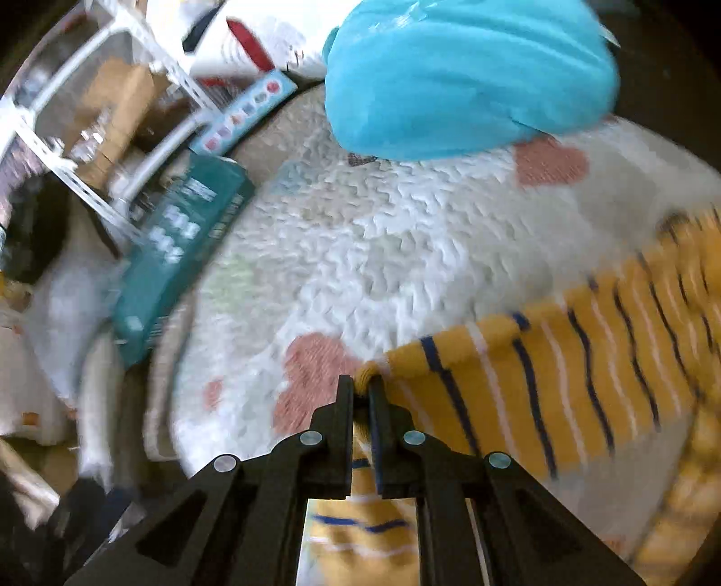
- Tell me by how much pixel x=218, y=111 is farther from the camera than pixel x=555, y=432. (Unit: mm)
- about 388 millimeters
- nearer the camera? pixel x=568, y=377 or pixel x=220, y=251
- pixel x=568, y=377
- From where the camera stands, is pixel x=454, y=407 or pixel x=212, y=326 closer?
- pixel x=454, y=407
